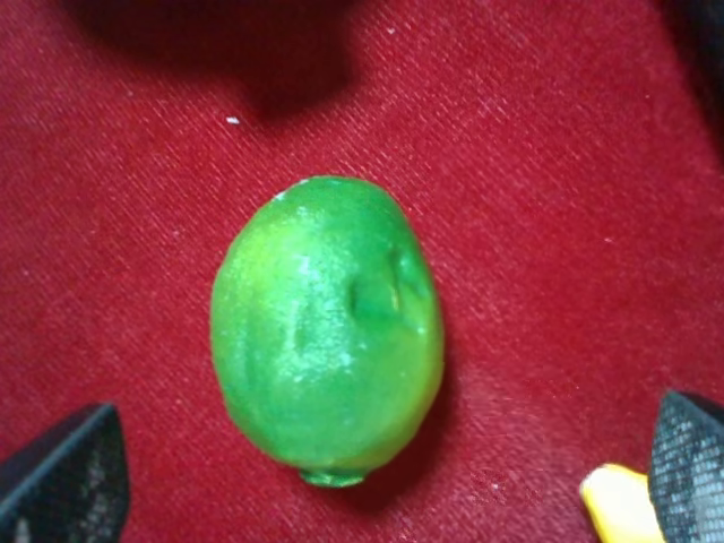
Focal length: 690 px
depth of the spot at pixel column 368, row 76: 0.231m
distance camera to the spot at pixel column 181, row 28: 0.241m
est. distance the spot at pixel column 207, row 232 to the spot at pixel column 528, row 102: 0.115m
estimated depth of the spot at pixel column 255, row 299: 0.169m
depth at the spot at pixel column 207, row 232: 0.235m
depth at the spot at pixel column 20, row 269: 0.243m
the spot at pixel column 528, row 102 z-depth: 0.224m
